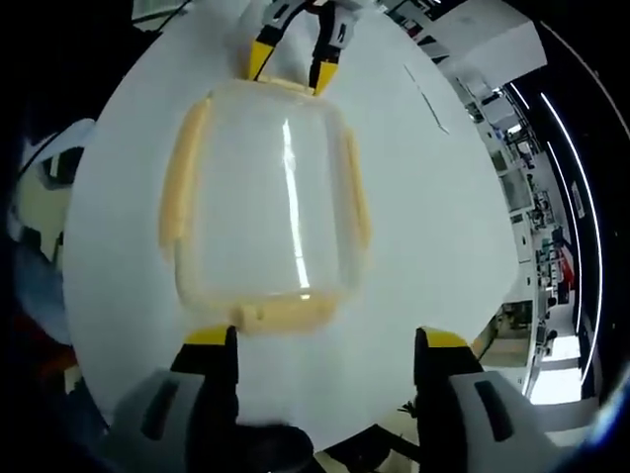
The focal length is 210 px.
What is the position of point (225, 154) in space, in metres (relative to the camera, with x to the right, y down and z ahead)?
(-0.067, -0.061, 0.139)

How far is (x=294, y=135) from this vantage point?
17.1cm

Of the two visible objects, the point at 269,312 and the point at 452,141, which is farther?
the point at 452,141

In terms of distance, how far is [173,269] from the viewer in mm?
109

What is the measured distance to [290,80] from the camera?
0.19 metres

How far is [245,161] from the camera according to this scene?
0.14m

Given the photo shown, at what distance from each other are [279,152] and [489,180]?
2.353 feet

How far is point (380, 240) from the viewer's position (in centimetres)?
18.9

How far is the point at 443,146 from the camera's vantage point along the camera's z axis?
33.7 centimetres

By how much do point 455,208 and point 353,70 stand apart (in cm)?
28.5

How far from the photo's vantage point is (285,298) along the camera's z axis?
136 millimetres

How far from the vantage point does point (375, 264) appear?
0.18 m

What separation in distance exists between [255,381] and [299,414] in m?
0.05

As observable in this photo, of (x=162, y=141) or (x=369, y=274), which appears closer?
(x=162, y=141)

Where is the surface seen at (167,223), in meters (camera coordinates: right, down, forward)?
(-0.096, -0.009, 0.111)

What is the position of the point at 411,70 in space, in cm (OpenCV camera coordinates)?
(28.3, -50.6, 43.1)

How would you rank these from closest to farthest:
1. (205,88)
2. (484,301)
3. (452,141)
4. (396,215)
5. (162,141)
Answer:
(162,141) < (205,88) < (396,215) < (484,301) < (452,141)

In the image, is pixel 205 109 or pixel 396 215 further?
pixel 396 215

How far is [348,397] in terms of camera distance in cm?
13.8

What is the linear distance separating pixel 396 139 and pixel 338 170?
0.434 ft

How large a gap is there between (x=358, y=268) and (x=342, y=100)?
0.20m

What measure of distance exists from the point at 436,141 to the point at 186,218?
1.374 ft

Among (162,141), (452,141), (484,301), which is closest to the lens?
(162,141)
